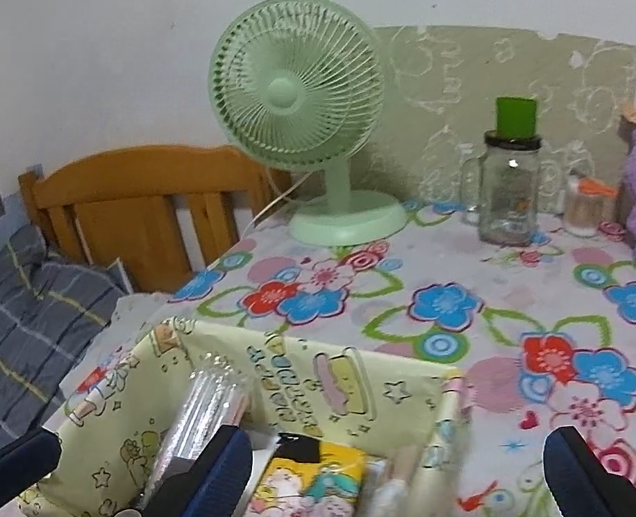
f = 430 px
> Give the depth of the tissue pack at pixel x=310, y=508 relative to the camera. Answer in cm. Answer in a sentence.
The tissue pack at pixel x=310, y=508 lies at roughly 17 cm from the camera.
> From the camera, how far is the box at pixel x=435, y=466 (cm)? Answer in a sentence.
The camera is separated from the box at pixel x=435, y=466 by 15 cm.
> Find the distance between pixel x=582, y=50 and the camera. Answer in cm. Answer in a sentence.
Seen from the camera, pixel x=582, y=50 lies at a depth of 47 cm.
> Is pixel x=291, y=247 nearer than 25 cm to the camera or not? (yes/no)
no
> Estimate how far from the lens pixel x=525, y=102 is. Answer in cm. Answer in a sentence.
From the lens, pixel x=525, y=102 is about 44 cm away.
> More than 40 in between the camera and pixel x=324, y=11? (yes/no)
no
